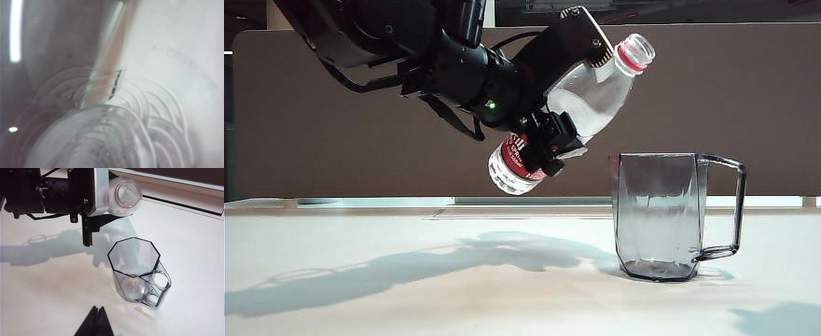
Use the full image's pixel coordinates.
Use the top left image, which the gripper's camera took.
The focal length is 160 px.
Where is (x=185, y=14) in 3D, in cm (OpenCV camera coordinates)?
(13.2, -13.1, 29.8)

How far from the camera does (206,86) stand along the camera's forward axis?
0.664 ft

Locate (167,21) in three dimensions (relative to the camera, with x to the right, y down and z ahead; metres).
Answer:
(0.110, -0.131, 0.332)

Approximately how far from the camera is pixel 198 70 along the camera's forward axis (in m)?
0.219

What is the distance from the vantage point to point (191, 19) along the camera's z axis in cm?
27.8

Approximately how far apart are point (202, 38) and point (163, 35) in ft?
0.310

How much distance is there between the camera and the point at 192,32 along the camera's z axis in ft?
0.860

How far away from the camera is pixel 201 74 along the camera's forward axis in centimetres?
21.4

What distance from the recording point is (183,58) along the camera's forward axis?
9.86 inches

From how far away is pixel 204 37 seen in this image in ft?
0.783

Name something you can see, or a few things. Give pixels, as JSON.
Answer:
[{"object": "blurred bottle", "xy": [105, 139]}]

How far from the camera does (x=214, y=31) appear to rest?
0.228 metres
